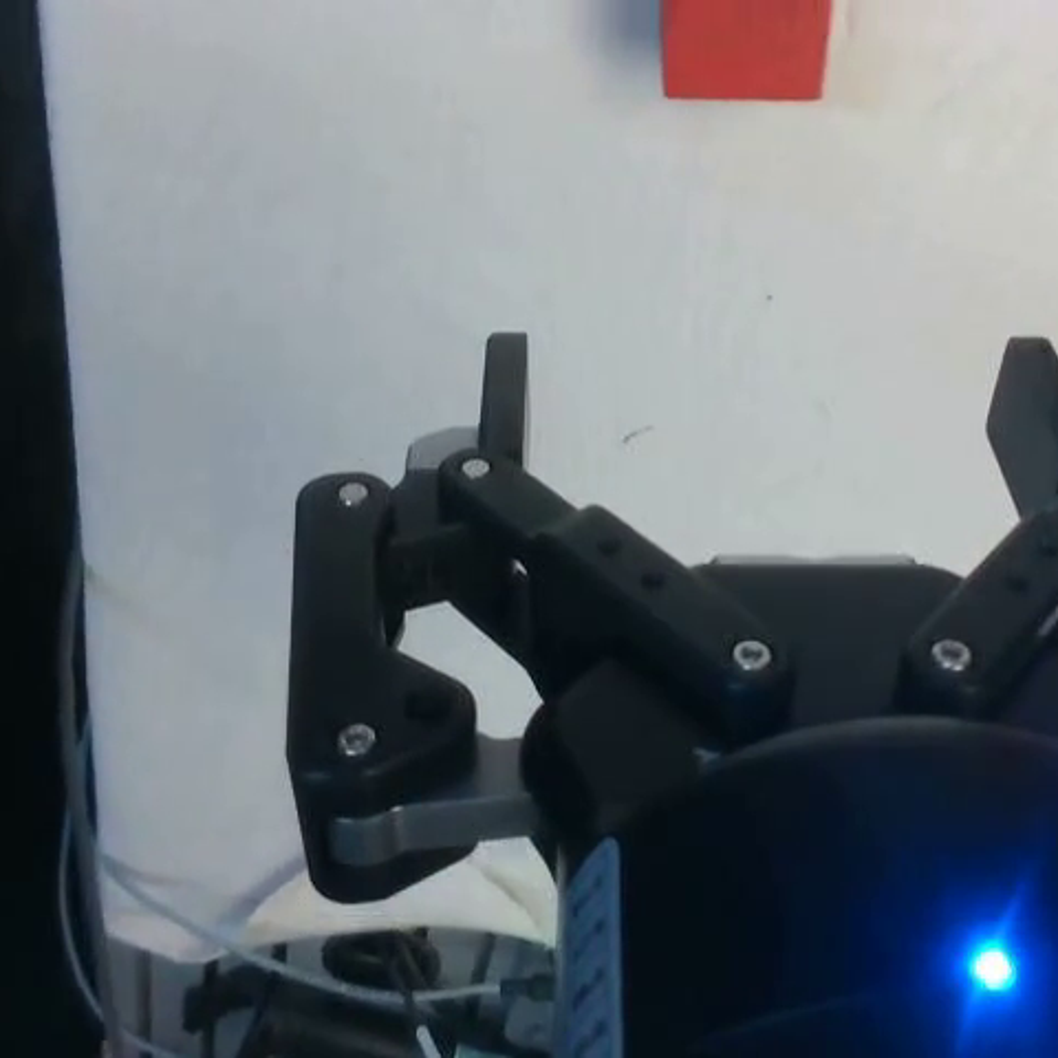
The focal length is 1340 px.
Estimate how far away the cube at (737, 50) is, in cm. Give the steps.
Real span ≈ 5.0 cm
Opposite edges: (662, 50), (827, 50)
Apparent span = 827 − 662 = 165 px
Distance from the camera = focal length × real span / apparent span = 1340 × 5.0 / 165 = 40.6 cm
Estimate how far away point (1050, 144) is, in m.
0.478
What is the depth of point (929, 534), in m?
0.594
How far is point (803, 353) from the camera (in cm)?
53.4
